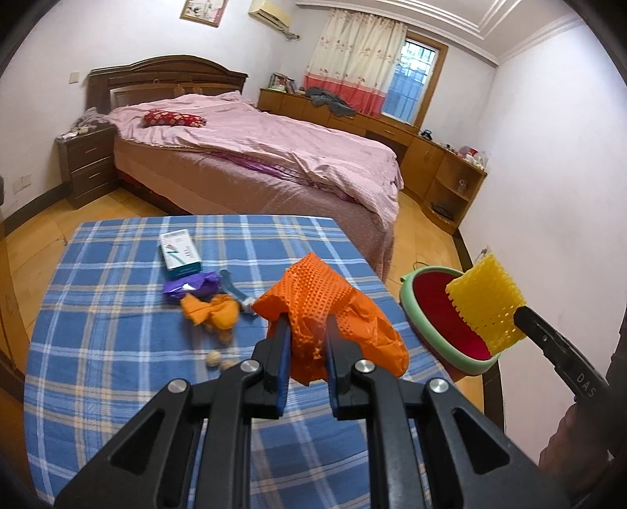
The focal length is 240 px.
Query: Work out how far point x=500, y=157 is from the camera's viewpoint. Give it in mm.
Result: 1579 millimetres
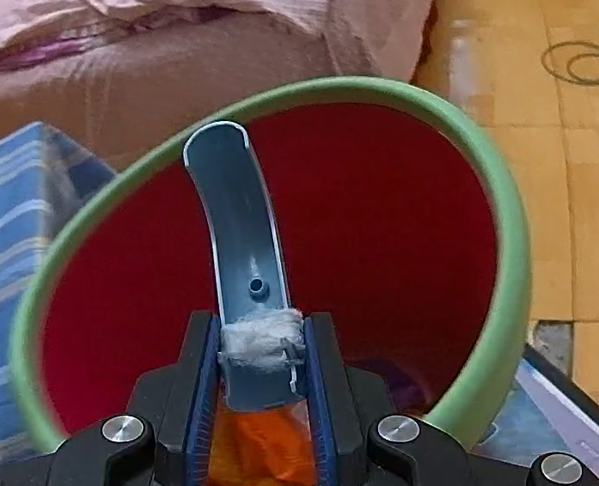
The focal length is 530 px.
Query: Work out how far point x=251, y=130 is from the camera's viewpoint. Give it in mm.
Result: 315 millimetres
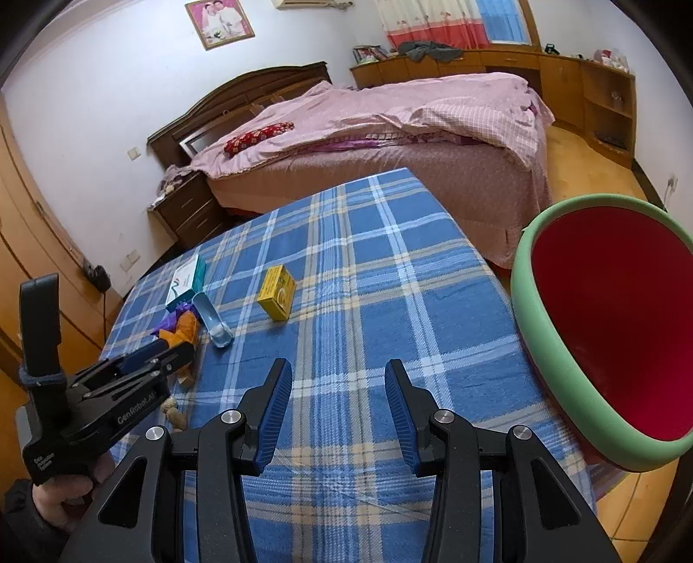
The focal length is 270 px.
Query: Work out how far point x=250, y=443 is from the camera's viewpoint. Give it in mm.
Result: 69 millimetres
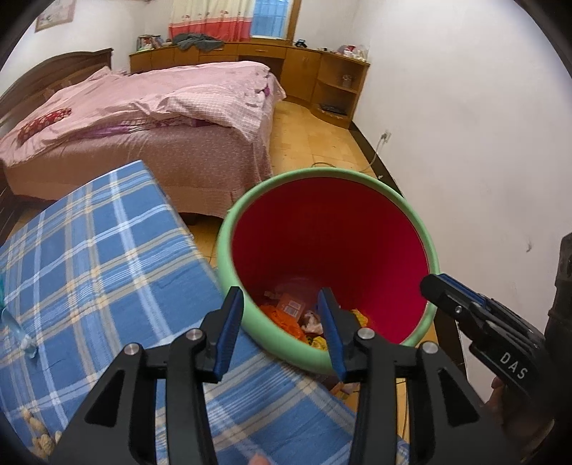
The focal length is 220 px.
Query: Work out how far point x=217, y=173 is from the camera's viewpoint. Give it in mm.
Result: 695 millimetres
